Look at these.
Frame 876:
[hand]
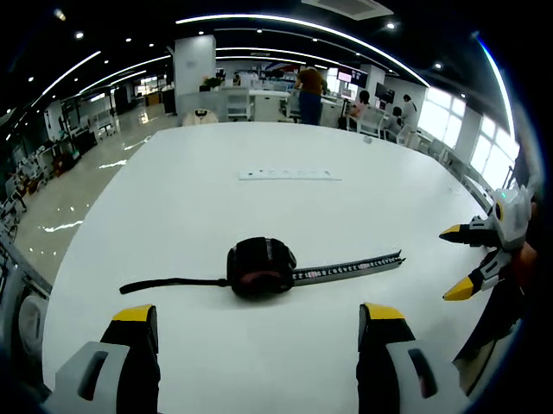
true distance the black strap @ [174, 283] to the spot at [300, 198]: 31 cm.
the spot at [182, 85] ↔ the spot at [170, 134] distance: 500 cm.
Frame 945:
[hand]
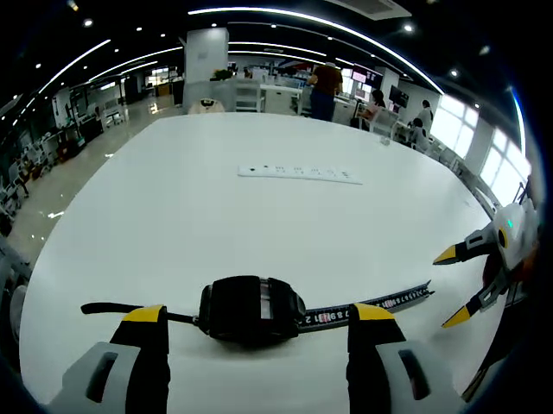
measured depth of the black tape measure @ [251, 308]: 11 cm.
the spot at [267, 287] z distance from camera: 12 cm.
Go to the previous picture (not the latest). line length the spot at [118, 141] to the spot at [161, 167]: 394 cm.
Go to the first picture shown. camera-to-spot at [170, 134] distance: 73 cm.
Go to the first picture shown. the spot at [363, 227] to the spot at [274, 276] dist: 26 cm.
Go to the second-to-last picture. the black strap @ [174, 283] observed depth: 24 cm.
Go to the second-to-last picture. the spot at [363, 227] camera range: 36 cm.
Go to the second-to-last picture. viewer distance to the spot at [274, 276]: 22 cm.
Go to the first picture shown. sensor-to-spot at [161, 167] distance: 49 cm.
